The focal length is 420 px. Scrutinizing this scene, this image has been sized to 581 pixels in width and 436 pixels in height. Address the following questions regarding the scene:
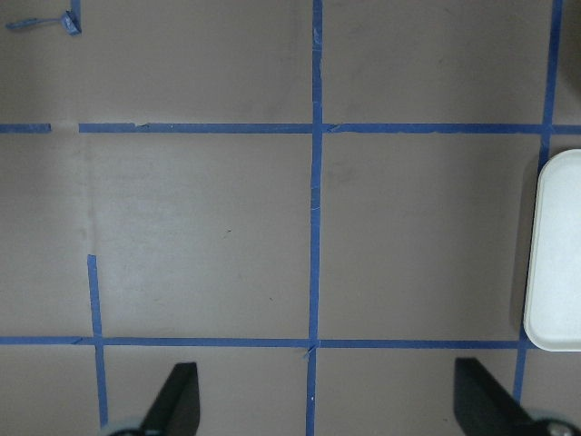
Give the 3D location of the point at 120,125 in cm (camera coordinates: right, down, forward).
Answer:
(-18.0, -9.6, 44.1)

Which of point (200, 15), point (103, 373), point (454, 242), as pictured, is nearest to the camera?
point (200, 15)

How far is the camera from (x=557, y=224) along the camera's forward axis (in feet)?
1.48

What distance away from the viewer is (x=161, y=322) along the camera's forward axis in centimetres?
47.9

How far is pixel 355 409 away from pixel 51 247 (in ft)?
1.28

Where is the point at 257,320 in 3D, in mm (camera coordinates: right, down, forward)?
(-40, 116, 478)

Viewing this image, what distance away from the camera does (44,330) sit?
1.583 feet

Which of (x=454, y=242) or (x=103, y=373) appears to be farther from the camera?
(x=103, y=373)

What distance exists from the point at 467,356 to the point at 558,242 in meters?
0.16

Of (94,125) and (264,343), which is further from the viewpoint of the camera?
(264,343)

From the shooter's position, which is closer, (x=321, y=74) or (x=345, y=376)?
(x=321, y=74)

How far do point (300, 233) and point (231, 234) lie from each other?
75 mm

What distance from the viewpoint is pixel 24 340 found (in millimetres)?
485

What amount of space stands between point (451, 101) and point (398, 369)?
0.30 metres

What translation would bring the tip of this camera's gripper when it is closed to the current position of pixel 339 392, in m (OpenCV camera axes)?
(0.042, 0.146, 0.331)

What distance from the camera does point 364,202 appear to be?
0.45m

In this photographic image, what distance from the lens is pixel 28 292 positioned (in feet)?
1.56

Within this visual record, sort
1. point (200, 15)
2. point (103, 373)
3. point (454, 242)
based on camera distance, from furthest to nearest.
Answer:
point (103, 373), point (454, 242), point (200, 15)

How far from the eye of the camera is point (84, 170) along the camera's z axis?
1.474 feet

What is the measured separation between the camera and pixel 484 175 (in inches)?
17.56

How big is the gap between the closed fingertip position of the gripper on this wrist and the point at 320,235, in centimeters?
30.3

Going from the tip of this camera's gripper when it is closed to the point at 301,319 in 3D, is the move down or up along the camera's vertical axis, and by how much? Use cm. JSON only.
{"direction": "down", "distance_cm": 5.7}

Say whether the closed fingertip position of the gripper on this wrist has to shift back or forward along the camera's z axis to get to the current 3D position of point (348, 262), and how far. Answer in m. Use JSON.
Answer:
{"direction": "forward", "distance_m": 0.305}

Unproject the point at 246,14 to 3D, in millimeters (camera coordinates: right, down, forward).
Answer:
(-46, -203, 422)

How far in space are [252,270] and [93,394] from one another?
0.24 metres

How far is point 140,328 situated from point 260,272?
6.06 inches

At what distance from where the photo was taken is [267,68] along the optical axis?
431 millimetres
